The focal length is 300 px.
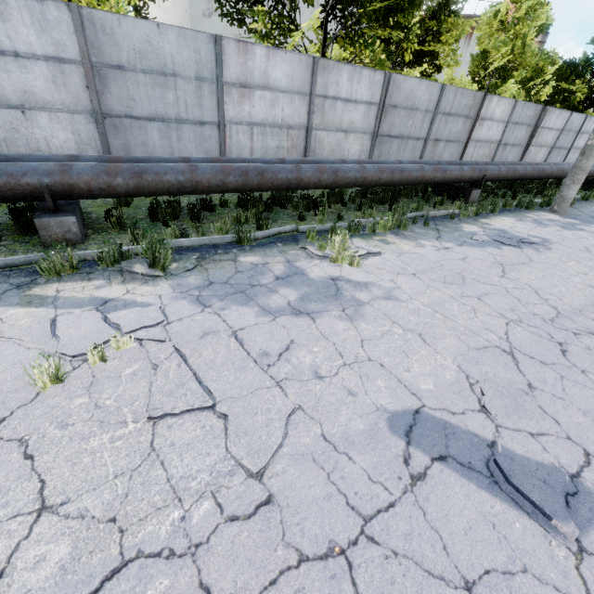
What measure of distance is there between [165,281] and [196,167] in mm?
2623

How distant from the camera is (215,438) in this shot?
8.09 feet

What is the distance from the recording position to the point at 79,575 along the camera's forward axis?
1700 millimetres

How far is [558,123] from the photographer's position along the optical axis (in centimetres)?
1672

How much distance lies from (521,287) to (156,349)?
20.0ft

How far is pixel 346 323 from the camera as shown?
13.1 feet

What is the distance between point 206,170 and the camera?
5.85 metres

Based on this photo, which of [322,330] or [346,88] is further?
[346,88]

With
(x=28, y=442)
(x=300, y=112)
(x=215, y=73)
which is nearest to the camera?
(x=28, y=442)

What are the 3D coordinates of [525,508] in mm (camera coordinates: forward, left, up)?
(2223, -1712, -1580)

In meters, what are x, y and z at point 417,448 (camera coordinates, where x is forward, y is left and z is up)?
(2.55, -1.03, -1.30)

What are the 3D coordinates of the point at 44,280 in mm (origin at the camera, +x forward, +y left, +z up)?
(4199, 3576, 230)

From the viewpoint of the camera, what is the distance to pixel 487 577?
73.1 inches

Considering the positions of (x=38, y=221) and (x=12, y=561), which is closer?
(x=12, y=561)

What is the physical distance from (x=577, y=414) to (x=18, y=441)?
5.08 m

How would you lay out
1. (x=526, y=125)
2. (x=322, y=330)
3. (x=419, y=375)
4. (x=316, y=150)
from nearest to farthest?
(x=419, y=375)
(x=322, y=330)
(x=316, y=150)
(x=526, y=125)

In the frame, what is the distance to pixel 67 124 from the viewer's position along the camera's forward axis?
6.64m

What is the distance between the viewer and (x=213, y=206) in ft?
24.4

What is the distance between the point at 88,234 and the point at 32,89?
341 centimetres

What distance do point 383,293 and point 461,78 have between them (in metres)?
18.9

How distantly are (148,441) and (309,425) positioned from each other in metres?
1.33

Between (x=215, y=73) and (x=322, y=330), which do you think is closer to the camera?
(x=322, y=330)

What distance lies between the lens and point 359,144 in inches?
428
